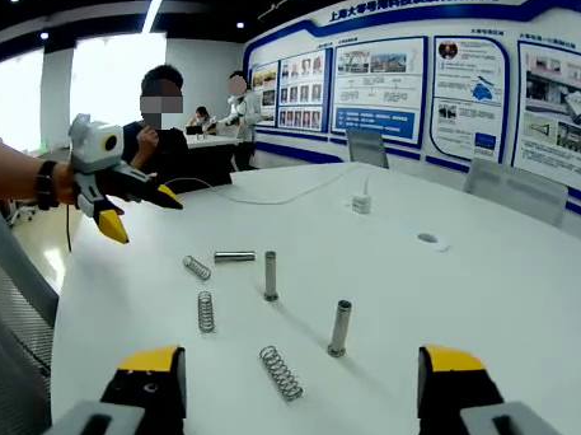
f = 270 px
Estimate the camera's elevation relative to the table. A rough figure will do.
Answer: 0.19 m
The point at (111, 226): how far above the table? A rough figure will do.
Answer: 0.09 m
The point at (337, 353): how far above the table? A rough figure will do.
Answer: 0.00 m
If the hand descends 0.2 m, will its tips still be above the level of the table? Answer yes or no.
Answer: No
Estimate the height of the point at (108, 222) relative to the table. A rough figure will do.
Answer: 0.10 m
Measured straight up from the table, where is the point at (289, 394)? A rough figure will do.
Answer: 0.00 m
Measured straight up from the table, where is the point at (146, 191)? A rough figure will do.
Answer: 0.10 m
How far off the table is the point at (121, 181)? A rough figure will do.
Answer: 0.12 m
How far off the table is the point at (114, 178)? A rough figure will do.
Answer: 0.12 m
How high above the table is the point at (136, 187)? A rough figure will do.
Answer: 0.11 m
